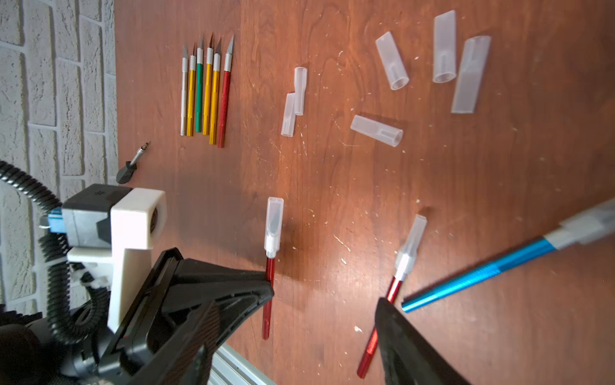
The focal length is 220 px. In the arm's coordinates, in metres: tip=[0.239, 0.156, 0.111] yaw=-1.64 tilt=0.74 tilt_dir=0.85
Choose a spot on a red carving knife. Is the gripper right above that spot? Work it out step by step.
Red carving knife: pixel (270, 268)
Spot straight below the gripper: (372, 249)
Error right in the image ≈ -0.069 m
Error up in the image ≈ -0.016 m
Image right, in the arm's axes = (cos(yaw), sin(yaw)) = (cos(-1.64), sin(-1.64)) = (-0.069, -0.998)
Image up, in the arm's axes = (-sin(yaw), cos(yaw)) = (0.998, -0.069)
Move = error right * image right + error up * image up = -0.069 * (-0.069, -0.998) + (-0.016) * (0.998, -0.069) = (-0.011, 0.070) m
Target = tip + move = (0.239, 0.156) + (-0.011, 0.070) = (0.228, 0.226) m
Distance to move = sqrt((-0.011)^2 + 0.070^2) = 0.071 m
Lined up (within 0.02 m)? 0.071 >= 0.02, so no
